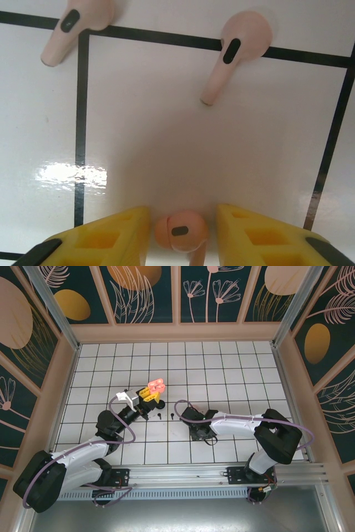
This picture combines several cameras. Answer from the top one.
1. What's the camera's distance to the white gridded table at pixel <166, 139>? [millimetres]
86 mm
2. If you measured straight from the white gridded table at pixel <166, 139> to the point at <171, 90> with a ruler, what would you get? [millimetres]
19 mm
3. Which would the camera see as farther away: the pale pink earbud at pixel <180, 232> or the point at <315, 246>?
The pale pink earbud at pixel <180, 232>
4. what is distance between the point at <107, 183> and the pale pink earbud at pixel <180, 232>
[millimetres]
36 mm
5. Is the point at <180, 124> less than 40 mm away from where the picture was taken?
No
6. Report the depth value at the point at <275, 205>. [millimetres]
93 mm
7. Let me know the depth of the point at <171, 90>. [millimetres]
82 mm
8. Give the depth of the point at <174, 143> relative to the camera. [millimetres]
87 mm
